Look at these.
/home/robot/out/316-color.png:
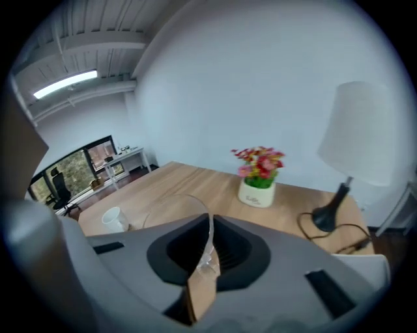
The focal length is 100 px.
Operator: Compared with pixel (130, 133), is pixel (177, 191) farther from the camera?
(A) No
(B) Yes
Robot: A
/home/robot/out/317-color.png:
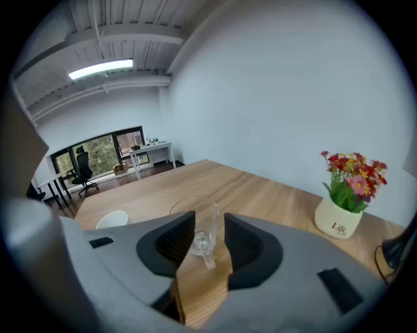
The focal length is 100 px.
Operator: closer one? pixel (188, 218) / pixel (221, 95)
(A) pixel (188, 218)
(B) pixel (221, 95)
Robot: A
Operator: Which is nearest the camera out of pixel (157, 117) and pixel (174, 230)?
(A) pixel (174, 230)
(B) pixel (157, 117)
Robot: A
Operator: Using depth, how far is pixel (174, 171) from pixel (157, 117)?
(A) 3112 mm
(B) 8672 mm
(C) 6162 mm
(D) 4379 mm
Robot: A
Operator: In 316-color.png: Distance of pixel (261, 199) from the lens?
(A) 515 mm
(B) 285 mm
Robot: B
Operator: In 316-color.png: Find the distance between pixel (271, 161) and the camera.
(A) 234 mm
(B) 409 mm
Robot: A
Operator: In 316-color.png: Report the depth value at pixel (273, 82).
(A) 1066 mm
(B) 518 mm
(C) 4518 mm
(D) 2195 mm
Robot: B
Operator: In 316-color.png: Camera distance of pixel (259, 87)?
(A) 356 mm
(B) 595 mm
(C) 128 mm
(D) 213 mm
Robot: B
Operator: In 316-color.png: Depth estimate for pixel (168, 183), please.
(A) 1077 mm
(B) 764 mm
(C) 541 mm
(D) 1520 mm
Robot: C
